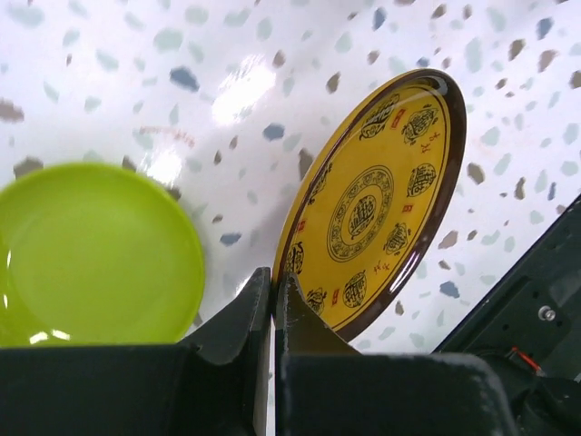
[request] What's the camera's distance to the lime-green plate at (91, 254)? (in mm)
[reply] ~250 millimeters.
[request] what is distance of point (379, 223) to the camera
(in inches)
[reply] ~8.1 inches.
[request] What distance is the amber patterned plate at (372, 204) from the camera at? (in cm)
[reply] ~19.1 centimeters.
